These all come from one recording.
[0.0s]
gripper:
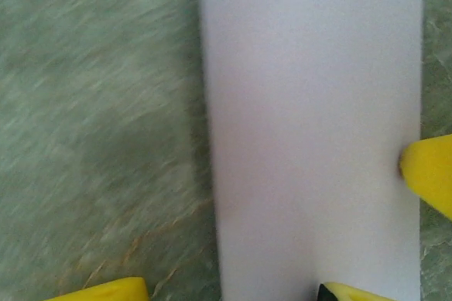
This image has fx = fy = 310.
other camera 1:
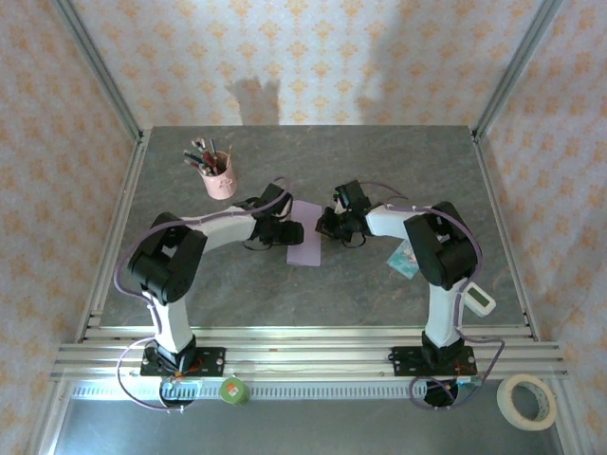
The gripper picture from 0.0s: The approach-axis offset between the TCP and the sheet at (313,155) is 0.032 m.
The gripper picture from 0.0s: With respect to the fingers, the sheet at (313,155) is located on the right.
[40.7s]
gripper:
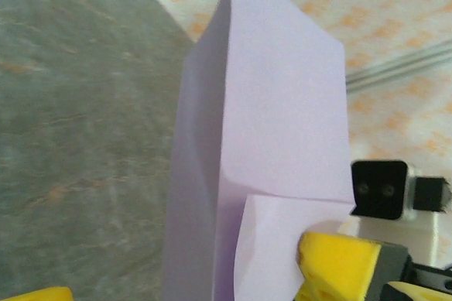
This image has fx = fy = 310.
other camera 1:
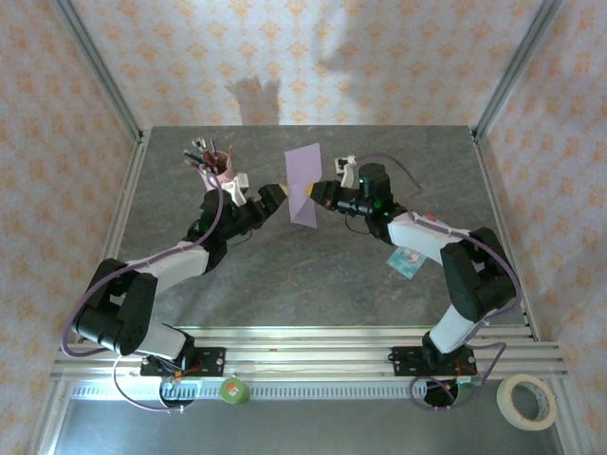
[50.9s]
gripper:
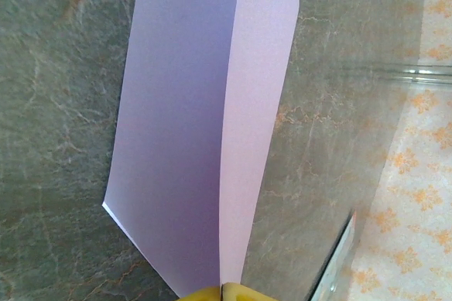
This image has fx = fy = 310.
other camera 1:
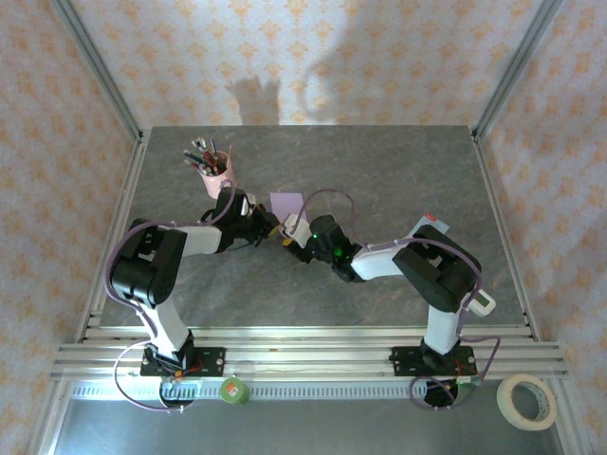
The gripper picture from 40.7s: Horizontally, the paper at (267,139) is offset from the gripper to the right.
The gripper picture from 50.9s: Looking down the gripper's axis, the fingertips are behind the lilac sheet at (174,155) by 0.027 m.
